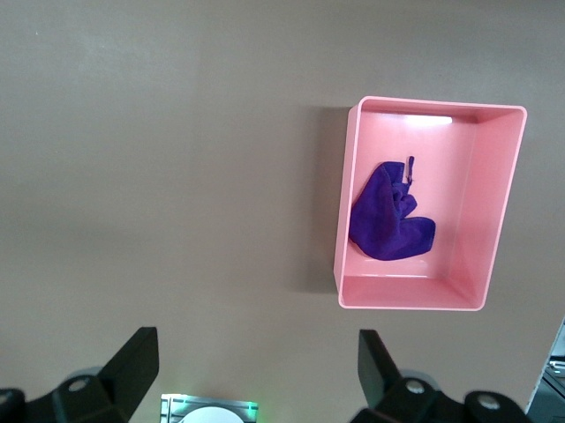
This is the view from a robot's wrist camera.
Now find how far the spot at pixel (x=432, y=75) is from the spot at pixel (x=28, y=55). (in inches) Best guess: 25.0 inches.
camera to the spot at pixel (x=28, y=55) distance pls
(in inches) That's 20.5 inches.
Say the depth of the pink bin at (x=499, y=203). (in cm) Roughly 52.1 centimeters.
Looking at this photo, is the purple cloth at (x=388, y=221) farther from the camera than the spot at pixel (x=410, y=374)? no
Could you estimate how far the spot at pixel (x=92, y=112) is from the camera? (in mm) 544 millimeters.
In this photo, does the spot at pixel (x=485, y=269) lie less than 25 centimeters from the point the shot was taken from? no
